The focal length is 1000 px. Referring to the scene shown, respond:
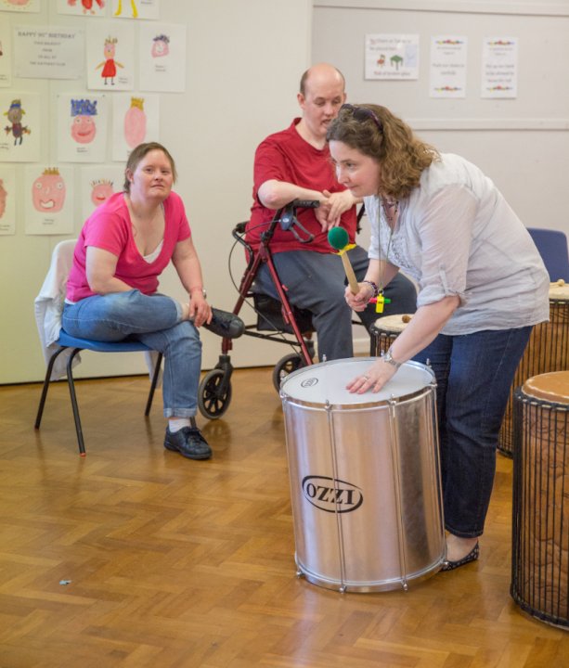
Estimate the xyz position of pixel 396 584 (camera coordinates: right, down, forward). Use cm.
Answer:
(28, 63, 252)

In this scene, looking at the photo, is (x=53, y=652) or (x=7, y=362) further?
(x=7, y=362)

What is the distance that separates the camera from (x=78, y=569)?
268 cm

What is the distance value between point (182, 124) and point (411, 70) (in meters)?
1.33

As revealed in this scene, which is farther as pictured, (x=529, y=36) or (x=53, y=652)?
(x=529, y=36)

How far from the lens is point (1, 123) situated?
4.40 m

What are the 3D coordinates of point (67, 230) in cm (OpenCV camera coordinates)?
(-100, -47, 457)

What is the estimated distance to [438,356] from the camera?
8.73 ft

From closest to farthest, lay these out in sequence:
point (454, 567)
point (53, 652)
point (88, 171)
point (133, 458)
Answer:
point (53, 652), point (454, 567), point (133, 458), point (88, 171)

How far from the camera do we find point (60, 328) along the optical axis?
12.6 ft

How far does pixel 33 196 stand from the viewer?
4504 millimetres

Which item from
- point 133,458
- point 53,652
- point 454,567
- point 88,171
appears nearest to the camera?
point 53,652

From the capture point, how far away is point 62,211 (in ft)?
14.9

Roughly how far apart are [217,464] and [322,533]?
1.12 metres

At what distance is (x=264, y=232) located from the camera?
3.92 m

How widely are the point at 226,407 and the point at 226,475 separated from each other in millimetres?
745

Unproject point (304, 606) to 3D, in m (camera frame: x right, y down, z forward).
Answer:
(0.05, 0.67, 2.47)

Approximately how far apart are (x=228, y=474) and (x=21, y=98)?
2.04 metres

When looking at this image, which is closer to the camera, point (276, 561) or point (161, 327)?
point (276, 561)

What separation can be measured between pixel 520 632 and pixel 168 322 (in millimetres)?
1831

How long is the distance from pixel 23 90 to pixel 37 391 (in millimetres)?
1347

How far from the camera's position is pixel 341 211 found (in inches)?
152

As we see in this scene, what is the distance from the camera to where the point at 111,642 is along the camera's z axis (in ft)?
7.47
